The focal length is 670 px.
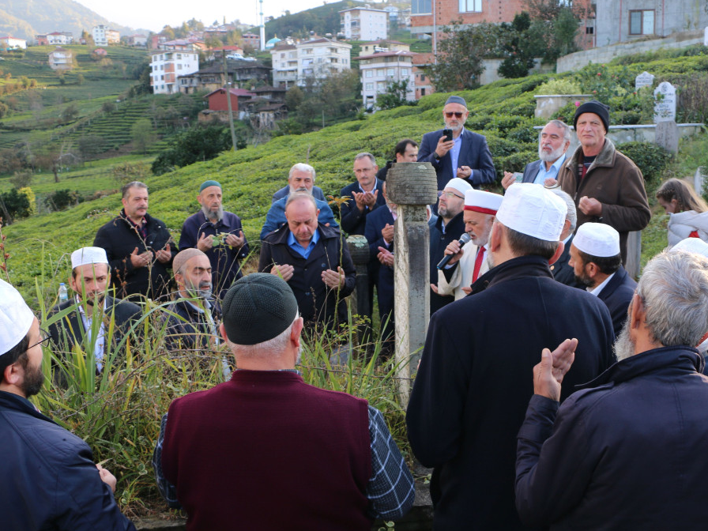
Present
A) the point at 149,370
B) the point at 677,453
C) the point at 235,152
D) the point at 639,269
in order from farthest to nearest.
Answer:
the point at 235,152 → the point at 639,269 → the point at 149,370 → the point at 677,453

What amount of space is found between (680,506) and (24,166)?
219 feet

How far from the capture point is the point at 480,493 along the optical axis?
2.40 meters

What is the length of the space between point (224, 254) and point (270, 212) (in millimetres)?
549

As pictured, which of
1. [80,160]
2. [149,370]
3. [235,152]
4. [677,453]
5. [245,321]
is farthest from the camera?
[80,160]

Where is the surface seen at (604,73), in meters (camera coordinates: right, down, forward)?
(6.39, -4.88, 16.76)

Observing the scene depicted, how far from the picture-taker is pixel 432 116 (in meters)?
26.6

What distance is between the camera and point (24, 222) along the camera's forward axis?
29784 mm

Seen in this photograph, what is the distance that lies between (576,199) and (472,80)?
3303cm

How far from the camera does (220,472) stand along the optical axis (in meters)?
2.09

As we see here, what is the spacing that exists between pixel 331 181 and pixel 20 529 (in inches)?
546

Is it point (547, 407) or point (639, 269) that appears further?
point (639, 269)

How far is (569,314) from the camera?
7.78ft

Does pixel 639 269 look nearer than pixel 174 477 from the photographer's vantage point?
No

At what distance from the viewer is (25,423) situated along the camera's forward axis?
1986 millimetres

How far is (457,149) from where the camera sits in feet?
22.0

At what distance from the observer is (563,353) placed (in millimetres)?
2137

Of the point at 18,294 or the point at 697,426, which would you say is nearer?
the point at 697,426

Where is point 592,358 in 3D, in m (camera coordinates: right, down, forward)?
(0.86, 0.34, 2.38)

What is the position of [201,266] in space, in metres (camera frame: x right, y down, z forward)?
(-0.99, 0.01, 4.46)

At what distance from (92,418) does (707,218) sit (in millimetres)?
4104

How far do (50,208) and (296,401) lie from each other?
126ft

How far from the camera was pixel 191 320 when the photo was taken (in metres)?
3.83
